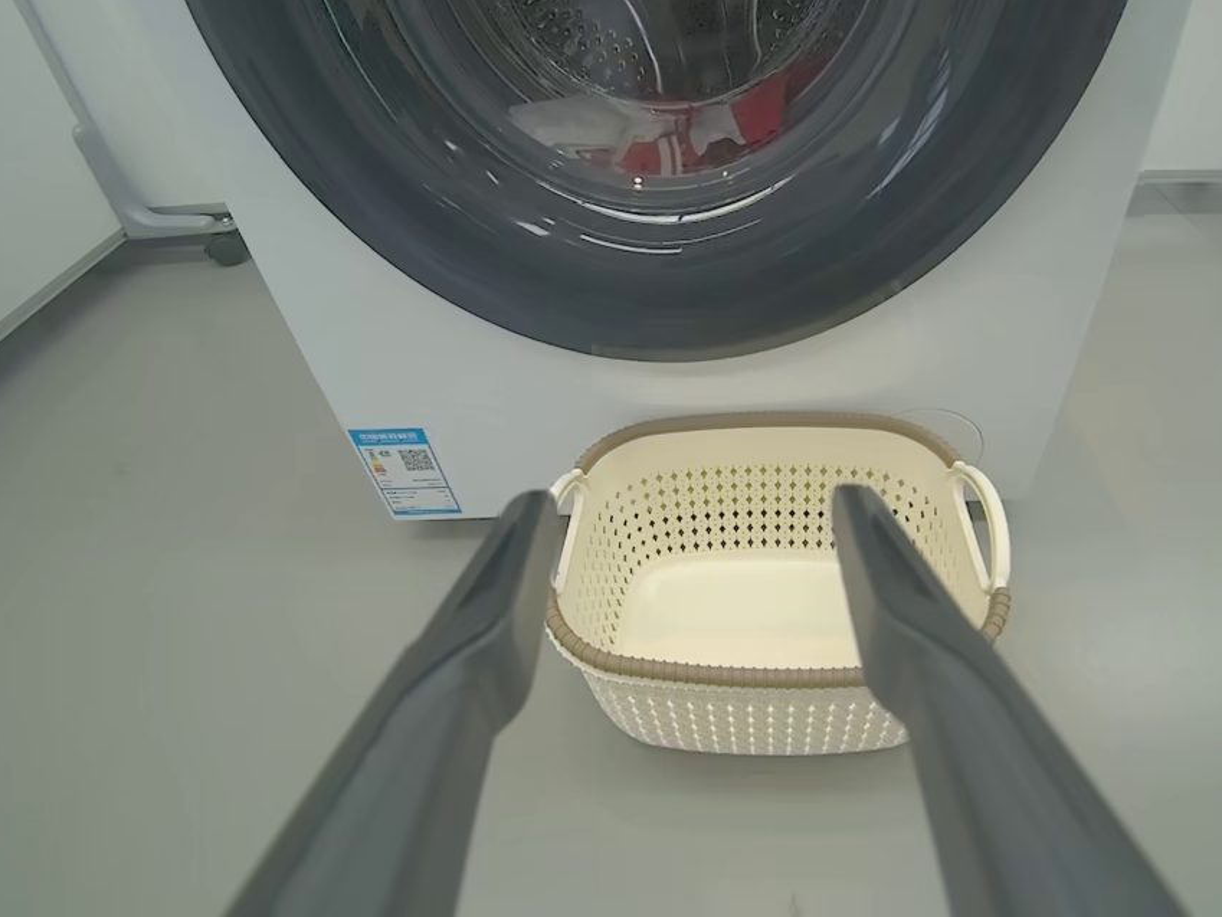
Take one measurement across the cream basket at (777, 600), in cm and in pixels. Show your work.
Actual span ≈ 23.8 cm
Edge pixels: (777, 415), (777, 755)
Apparent span = 755 − 415 = 340 px
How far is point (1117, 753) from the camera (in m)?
0.471
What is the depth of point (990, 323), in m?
0.486
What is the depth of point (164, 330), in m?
0.976
